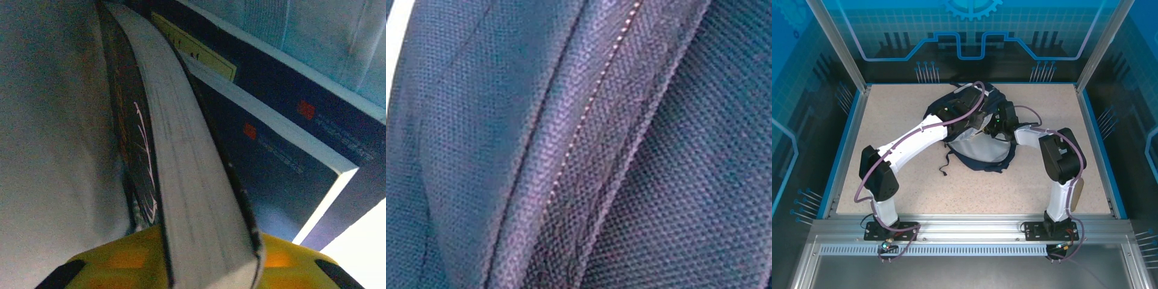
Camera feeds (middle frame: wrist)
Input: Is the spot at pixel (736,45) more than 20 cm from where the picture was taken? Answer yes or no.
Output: no
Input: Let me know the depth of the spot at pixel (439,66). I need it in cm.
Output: 10 cm
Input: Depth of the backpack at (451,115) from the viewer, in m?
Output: 0.10 m
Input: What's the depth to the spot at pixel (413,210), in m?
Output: 0.11 m
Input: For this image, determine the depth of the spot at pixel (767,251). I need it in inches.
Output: 3 in
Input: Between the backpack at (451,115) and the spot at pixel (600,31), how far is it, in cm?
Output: 3 cm
